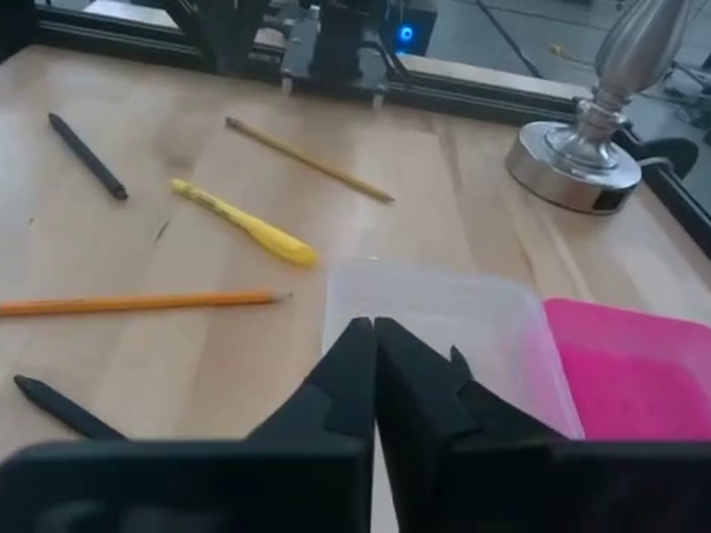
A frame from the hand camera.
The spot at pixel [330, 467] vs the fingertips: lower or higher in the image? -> lower
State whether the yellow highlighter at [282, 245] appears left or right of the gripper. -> left
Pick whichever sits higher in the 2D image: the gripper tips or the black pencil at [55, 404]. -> the gripper tips
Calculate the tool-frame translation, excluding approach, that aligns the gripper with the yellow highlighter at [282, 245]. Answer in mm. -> left 48 / down 52
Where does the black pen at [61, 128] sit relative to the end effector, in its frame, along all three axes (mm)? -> left 247 / up 22 / forward 332
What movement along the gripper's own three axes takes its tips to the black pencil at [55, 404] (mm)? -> left 147 / down 91 / forward 99
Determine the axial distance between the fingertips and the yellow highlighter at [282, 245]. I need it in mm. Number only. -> 233
